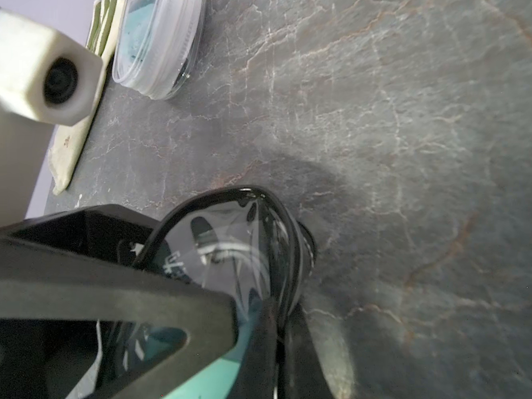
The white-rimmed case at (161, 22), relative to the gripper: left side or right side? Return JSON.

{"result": "left"}

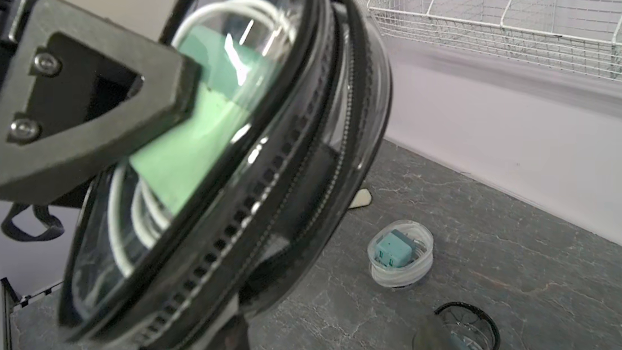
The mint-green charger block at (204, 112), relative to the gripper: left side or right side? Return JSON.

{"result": "left"}

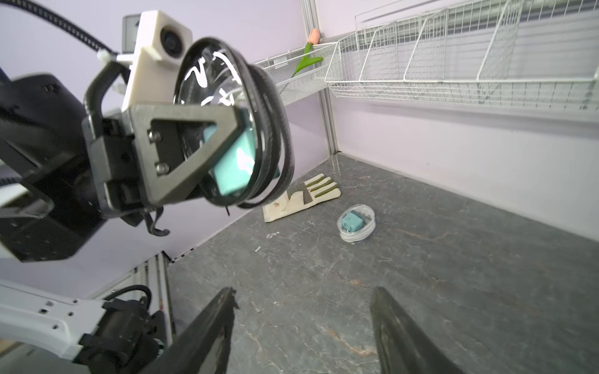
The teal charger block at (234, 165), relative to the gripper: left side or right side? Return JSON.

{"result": "left"}

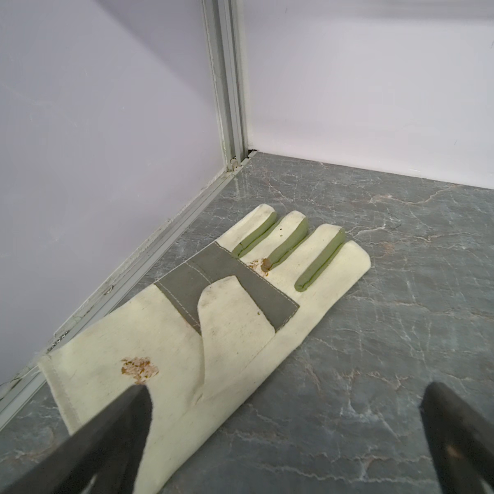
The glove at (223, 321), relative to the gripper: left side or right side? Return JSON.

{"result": "left"}

